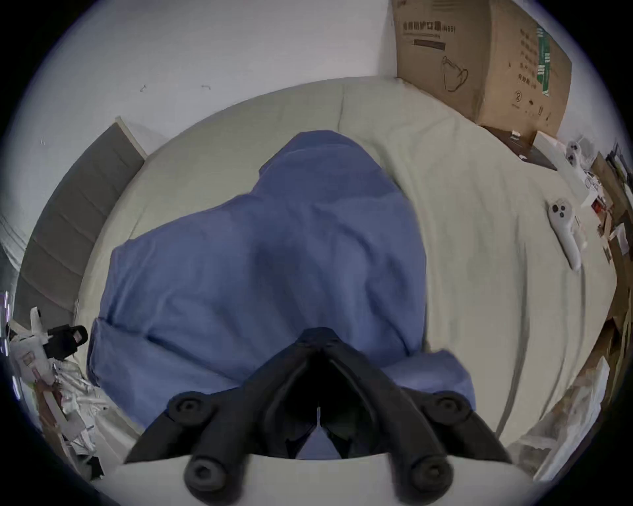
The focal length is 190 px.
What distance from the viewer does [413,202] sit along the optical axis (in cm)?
19.9

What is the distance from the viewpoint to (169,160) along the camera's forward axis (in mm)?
479

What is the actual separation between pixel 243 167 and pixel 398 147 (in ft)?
0.891

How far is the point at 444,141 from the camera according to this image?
254 millimetres

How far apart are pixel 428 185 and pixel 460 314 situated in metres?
0.165

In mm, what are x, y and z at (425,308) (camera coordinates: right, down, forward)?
(97, 49, 144)

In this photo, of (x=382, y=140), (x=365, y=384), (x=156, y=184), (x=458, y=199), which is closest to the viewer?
(x=365, y=384)

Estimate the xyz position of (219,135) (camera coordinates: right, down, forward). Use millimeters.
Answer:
(-289, -351, 440)

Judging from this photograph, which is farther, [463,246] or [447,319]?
[463,246]

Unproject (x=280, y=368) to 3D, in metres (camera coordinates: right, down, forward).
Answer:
(-0.015, 0.047, 0.067)

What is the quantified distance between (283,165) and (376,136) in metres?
0.192

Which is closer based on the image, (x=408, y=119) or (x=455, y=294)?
(x=455, y=294)

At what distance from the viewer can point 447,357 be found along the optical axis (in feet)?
0.387

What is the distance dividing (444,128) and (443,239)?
0.305m

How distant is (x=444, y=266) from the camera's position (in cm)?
15.8

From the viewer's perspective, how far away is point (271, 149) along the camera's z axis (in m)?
0.315

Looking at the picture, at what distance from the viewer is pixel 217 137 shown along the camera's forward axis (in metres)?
0.435

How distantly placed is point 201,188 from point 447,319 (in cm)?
42.1

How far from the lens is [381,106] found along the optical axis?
354 mm

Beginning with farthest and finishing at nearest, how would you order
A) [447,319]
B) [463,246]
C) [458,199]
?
[458,199], [463,246], [447,319]

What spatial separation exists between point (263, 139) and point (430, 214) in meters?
0.356

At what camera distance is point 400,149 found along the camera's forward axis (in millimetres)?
253

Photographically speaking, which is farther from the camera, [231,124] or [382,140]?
[231,124]
